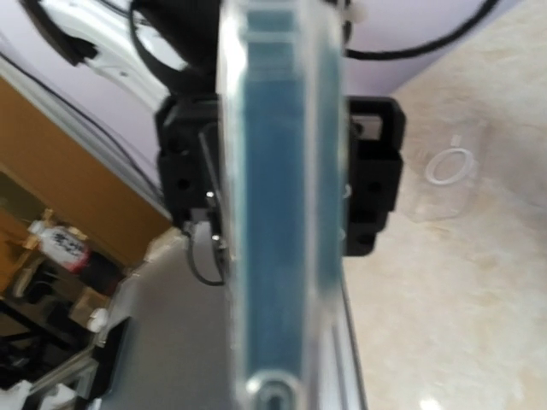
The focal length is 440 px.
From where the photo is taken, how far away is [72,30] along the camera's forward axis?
36.7 centimetres

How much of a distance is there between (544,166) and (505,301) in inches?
5.69

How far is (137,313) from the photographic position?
78.1 centimetres

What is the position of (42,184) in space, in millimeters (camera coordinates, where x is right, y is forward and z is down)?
(-842, 1507, -76)

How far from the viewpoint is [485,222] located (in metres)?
0.382

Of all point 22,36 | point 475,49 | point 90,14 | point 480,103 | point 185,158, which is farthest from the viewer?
point 22,36

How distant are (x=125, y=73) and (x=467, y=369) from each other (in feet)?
1.384

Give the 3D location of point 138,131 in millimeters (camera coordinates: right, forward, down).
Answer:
(-230, 742, -130)

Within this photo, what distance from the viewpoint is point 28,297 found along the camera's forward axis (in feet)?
9.381

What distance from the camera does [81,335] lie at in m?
3.239

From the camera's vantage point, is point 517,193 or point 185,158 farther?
point 517,193

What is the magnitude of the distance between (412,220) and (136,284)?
620 mm

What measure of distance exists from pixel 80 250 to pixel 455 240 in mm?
775

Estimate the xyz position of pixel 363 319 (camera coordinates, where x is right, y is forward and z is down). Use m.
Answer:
(0.091, 0.410, 0.111)

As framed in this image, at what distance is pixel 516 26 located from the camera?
54.4cm

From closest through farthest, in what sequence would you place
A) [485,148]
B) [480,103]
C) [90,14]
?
[90,14] → [485,148] → [480,103]

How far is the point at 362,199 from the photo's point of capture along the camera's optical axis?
185 millimetres

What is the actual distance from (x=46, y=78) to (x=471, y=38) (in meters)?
0.691

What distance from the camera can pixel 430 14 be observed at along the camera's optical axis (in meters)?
0.637

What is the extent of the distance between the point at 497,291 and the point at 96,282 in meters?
0.831

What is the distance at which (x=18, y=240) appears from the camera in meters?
4.723

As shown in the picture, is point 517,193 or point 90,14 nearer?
point 90,14

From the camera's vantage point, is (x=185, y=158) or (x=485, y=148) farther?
(x=485, y=148)
